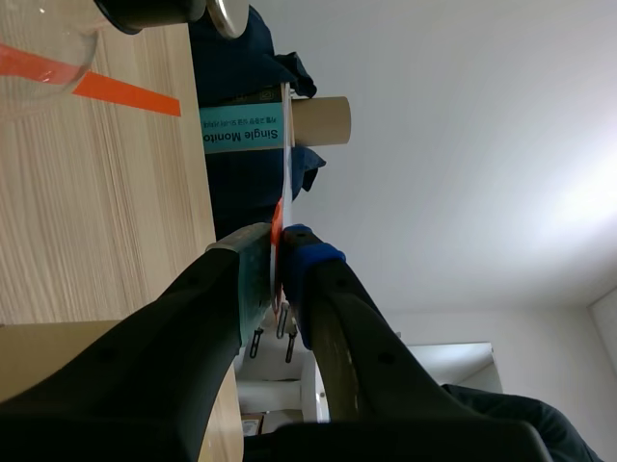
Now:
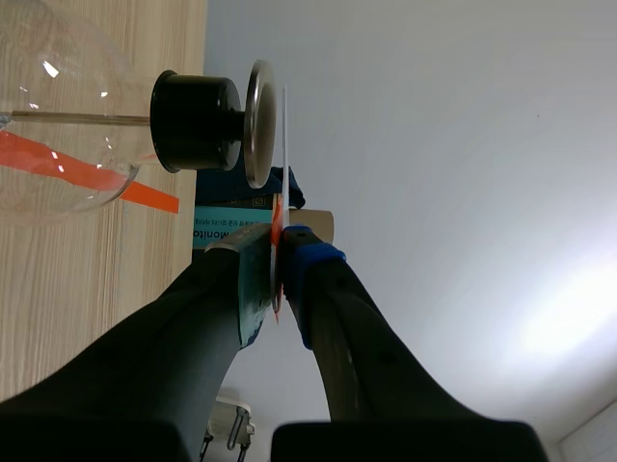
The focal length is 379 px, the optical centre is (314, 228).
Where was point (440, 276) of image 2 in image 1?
[469, 158]
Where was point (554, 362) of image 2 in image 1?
[590, 233]
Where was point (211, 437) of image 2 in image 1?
[262, 330]
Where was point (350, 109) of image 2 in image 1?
out of view
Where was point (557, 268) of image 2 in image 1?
[599, 134]
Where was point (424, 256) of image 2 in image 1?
[451, 138]
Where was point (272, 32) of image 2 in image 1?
out of view
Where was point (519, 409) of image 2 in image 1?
[551, 281]
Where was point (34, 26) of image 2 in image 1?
out of view
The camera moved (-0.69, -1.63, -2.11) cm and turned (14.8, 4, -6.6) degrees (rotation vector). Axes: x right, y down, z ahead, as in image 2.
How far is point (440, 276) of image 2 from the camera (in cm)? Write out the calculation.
In image 1: (469, 158)
Lens distortion: small
With the camera's turn undone = (469, 158) rotated by (-14.8, -4, 6.6) degrees = (439, 273)
Parallax in y = 273 - 276 = -3 px, too small to triangulate
Estimated depth: about 130.4 cm
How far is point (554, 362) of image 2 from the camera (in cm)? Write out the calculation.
In image 1: (590, 233)
Lens distortion: small
With the camera's turn undone = (590, 233) rotated by (-14.8, -4, 6.6) degrees = (555, 362)
Parallax in x = 555 - 554 = 1 px, too small to triangulate
Estimated depth: about 160.1 cm
